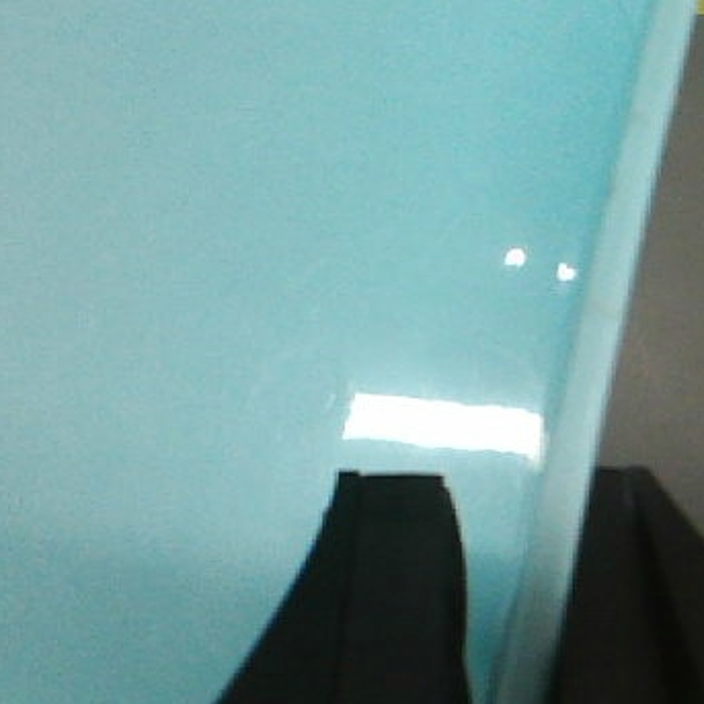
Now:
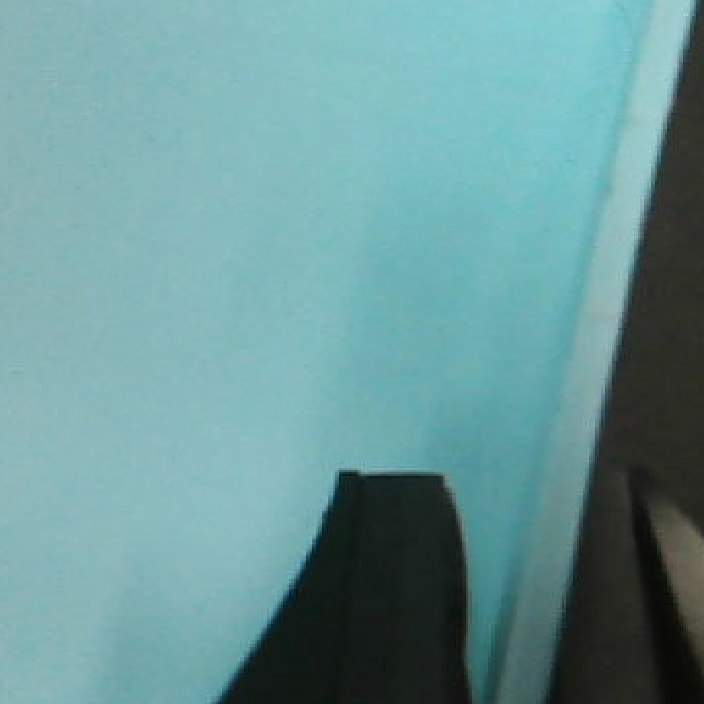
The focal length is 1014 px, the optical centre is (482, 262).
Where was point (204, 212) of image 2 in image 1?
[259, 132]
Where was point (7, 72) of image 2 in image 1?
[70, 4]
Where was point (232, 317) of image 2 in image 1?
[288, 228]
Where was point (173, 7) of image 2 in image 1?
out of view
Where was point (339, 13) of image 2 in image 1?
out of view
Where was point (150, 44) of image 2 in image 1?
out of view
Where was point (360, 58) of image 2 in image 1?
out of view
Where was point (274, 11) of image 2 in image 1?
out of view
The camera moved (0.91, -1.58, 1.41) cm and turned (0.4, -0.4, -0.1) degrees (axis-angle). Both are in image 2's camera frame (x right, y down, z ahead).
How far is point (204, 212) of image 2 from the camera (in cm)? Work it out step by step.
In image 1: (259, 132)
Lens distortion: small
Without the rotation = (259, 132) rotated by (-0.4, 0.4, 0.1) degrees = (267, 139)
Parallax in y = 139 - 212 = -73 px
Pixels from centre = 139 - 262 = -123 px
Depth = (focal length * move down - pixels from centre * move ahead) / parallax = (1014 * (-1.58) - (-123) * 1.41) / (-73) = (-1602.12 - (-173.43)) / (-73) = -1428.69 / (-73) = 19.6 cm
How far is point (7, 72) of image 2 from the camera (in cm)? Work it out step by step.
In image 1: (70, 4)
Lens distortion: small
Without the rotation = (70, 4) rotated by (-0.4, 0.4, 0.1) degrees = (79, 12)
Parallax in x = 79 - 7 = 72 px
Pixels from centre = 79 - 482 = -403 px
Depth = (focal length * move right - pixels from centre * move ahead) / parallax = (1014 * 0.91 - (-403) * 1.41) / 72 = (922.74 - (-568.23)) / 72 = 1490.97 / 72 = 20.7 cm
